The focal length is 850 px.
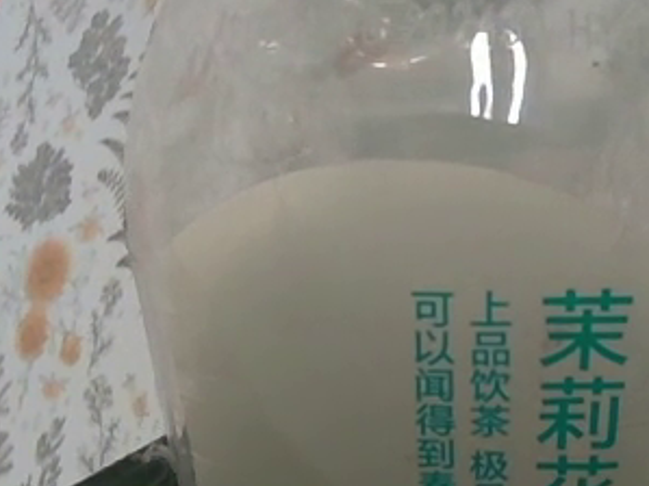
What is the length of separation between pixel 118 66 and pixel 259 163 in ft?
1.728

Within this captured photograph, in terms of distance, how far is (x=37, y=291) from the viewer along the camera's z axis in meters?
0.565

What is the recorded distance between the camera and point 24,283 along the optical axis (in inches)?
22.65

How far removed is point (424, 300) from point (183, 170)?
2.4 cm

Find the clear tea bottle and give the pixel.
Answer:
[446,298]

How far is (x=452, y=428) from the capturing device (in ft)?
0.230

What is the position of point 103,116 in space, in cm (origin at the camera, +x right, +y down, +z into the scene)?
(-13.9, -8.0, 56.6)

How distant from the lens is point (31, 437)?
54.0cm

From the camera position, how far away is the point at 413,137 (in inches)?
2.55

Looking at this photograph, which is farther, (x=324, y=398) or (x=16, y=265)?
(x=16, y=265)

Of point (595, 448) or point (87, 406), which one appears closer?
point (595, 448)

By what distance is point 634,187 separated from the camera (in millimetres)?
64

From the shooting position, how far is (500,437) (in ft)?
0.228

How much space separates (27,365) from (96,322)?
0.208 feet

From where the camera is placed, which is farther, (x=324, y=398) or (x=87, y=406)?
(x=87, y=406)

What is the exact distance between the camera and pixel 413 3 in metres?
0.067

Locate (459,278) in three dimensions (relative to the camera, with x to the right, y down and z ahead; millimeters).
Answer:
(11, 3, 66)
